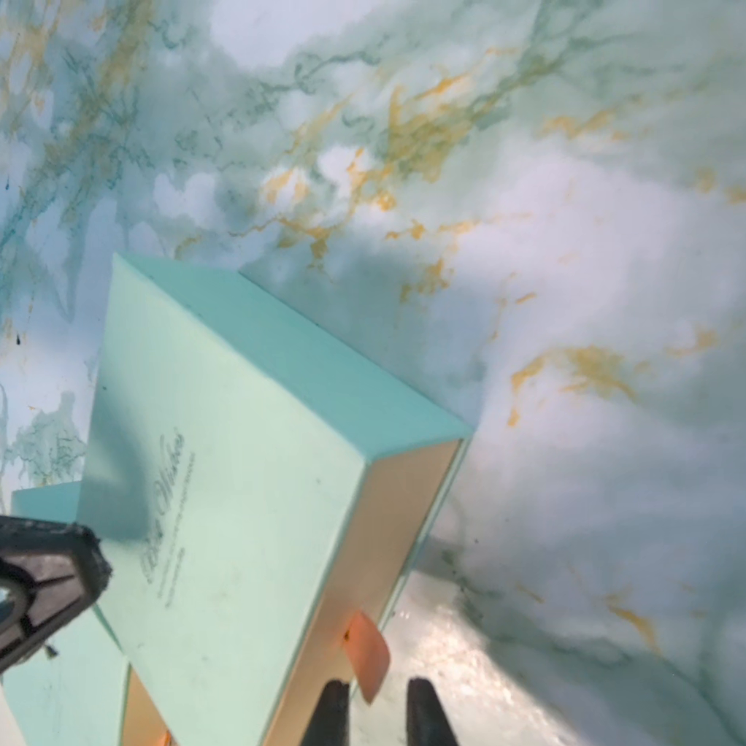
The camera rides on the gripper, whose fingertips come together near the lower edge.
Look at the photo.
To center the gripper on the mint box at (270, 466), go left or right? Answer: Left.
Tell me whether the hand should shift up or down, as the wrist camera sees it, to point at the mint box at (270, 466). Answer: Up.
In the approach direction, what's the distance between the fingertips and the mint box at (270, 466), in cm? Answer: 1.3 cm.
